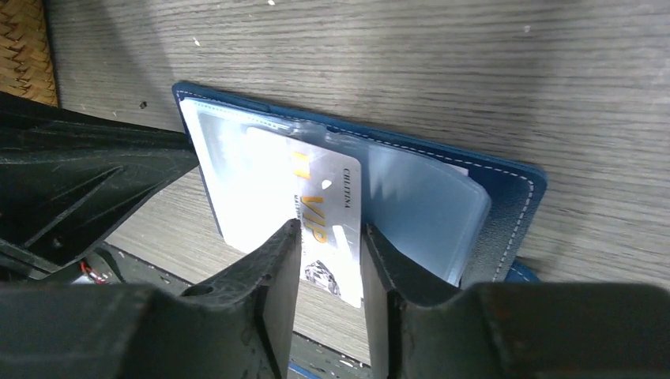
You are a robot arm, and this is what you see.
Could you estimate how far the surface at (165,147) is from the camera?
~16.3 centimeters

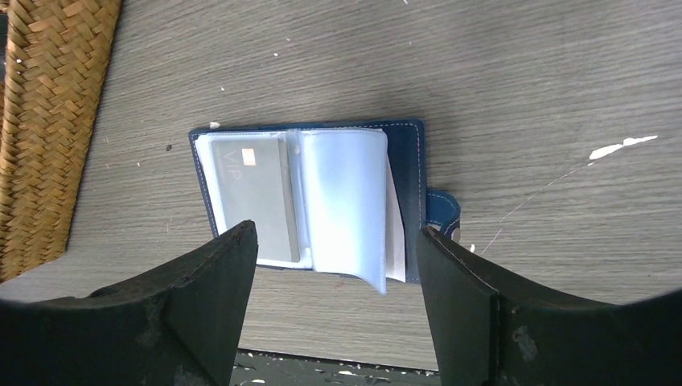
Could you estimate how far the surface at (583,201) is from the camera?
~17.9 centimeters

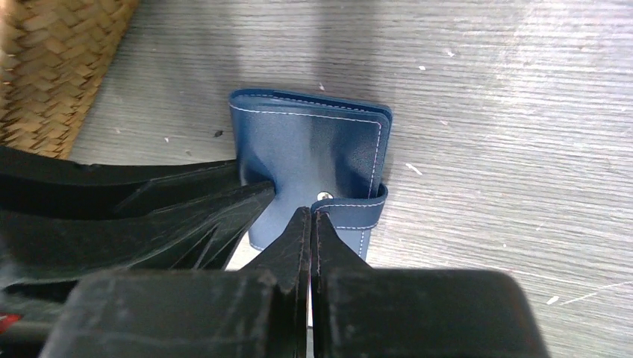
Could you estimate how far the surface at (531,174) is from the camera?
~15.1 centimeters

